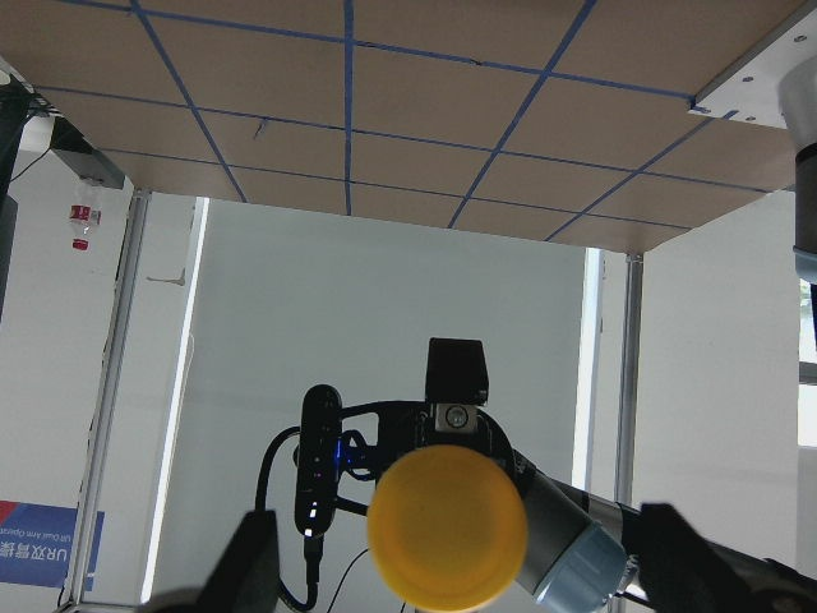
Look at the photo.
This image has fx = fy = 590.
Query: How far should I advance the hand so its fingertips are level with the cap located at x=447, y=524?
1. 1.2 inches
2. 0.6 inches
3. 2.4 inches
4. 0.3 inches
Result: 1
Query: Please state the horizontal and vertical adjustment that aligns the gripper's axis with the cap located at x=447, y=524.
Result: Left: 0.0 inches, down: 0.6 inches
